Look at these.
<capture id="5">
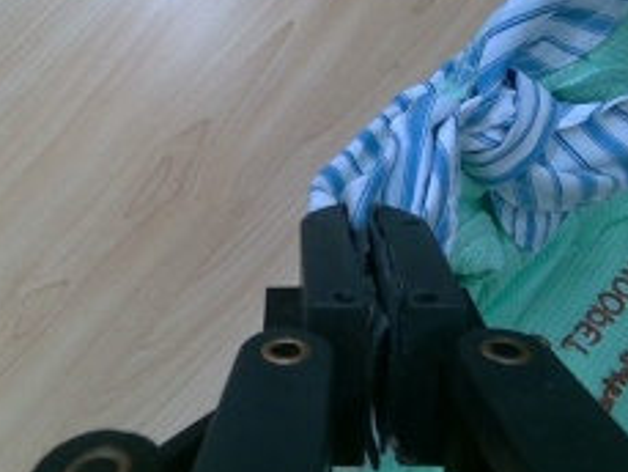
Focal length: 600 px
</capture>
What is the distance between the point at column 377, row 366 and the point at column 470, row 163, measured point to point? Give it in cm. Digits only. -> 6.2
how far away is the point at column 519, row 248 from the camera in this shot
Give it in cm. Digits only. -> 15.2
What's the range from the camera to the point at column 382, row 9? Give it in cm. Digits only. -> 30.0
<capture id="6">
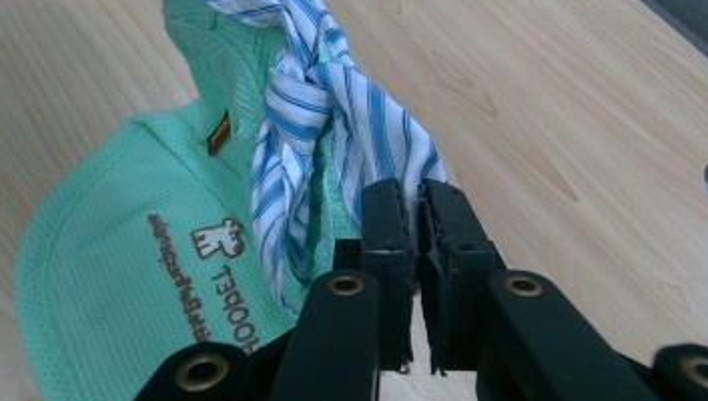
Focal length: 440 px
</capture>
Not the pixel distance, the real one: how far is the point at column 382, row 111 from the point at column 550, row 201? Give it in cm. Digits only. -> 19.1
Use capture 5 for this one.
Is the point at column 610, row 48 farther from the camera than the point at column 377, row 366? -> yes
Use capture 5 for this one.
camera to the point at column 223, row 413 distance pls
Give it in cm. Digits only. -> 6.3
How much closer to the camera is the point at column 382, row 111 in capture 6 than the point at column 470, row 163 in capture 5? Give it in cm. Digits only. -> 3.7
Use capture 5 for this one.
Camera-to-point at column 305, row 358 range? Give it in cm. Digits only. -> 7.2
